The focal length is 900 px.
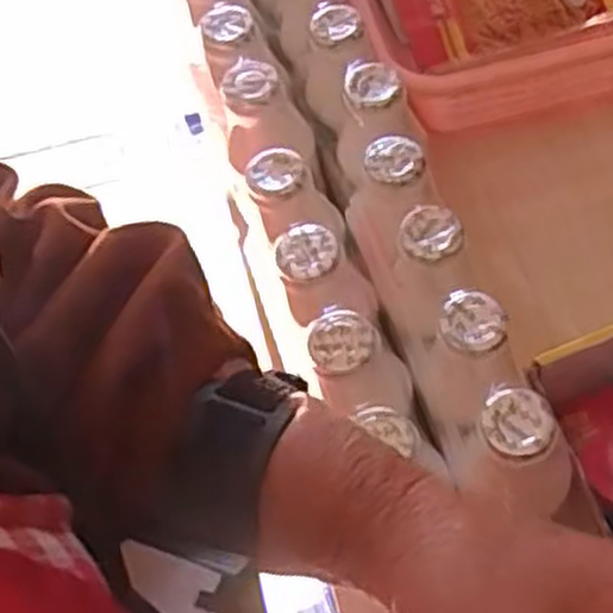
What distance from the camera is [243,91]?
1.566 feet

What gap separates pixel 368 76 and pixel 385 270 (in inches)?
4.03

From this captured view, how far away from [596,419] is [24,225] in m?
0.286

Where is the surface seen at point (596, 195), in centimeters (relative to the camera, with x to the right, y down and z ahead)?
(19.6, -7.5, 58.3)

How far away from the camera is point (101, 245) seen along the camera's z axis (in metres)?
0.334

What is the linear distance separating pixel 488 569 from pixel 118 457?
124 mm

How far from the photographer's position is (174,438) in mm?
312

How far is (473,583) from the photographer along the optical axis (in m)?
0.263

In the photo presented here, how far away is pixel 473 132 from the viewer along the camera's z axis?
2.006 ft

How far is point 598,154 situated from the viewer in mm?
593

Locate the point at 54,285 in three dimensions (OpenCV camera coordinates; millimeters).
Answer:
(-85, -8, 323)

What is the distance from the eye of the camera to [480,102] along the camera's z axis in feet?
1.994

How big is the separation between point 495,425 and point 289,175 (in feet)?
0.531

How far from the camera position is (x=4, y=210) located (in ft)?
1.095

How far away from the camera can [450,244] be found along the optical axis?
1.342ft

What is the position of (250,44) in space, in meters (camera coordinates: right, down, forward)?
(-0.029, -0.143, 0.493)
